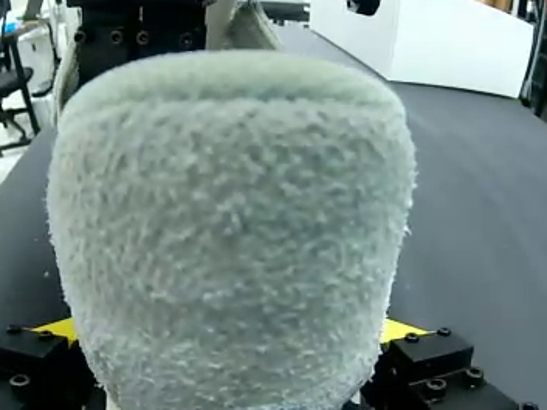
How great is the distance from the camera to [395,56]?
1.248 feet

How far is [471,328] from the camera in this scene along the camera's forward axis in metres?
0.130

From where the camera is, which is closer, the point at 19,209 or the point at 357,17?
the point at 19,209

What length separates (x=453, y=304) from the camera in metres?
0.142

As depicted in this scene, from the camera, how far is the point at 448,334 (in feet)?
0.256

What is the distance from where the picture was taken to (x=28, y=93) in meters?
1.427

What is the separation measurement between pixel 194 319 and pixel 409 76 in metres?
0.452

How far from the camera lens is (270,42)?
10.3 centimetres

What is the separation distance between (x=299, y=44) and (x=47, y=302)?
55.5 cm

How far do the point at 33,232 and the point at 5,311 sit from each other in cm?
5.7

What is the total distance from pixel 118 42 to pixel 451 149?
0.908 feet

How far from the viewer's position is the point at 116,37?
9.0 centimetres

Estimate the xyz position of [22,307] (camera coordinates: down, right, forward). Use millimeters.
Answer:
(51, -119, 118)

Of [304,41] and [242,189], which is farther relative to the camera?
[304,41]

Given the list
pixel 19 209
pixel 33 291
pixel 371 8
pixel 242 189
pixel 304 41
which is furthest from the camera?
pixel 304 41

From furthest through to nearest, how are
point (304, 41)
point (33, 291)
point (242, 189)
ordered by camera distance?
point (304, 41) → point (33, 291) → point (242, 189)

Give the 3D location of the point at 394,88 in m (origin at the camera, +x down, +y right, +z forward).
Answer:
(-0.146, 0.157, 0.381)

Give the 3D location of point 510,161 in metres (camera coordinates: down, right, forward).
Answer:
(-0.041, 0.241, 0.265)

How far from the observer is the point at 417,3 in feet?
1.091

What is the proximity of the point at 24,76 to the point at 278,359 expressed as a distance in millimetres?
2098

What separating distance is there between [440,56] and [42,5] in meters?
2.151

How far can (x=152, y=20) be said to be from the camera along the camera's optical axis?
3.37 inches

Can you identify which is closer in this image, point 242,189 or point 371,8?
point 242,189
